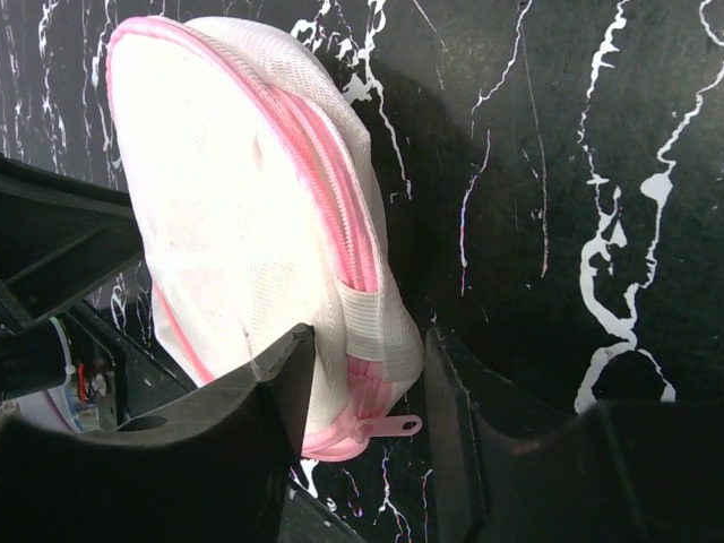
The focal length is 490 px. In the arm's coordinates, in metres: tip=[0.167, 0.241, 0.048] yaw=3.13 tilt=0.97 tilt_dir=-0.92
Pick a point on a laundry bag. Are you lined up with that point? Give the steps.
Laundry bag: at (242, 135)
Spot straight below the gripper: (366, 334)
Offset right in the image ≈ -0.021 m
Offset up in the image ≈ 0.058 m
Image right, in the arm's axes = (cos(yaw), sin(yaw)) = (cos(3.13), sin(3.13)) = (-1.000, 0.012)
Image up, in the arm's axes = (-sin(yaw), cos(yaw)) = (-0.012, -1.000)
Move = offset right × image right + offset up × image up = -0.021 × (-1.000, 0.012) + 0.058 × (-0.012, -1.000) = (0.020, -0.058) m
Target = tip + move = (0.167, 0.241) + (0.020, -0.058) = (0.187, 0.183) m
Length of the move = √(0.020² + (-0.058)²) = 0.061 m
Lined up (within 0.02 m)? 0.061 ≥ 0.02, so no
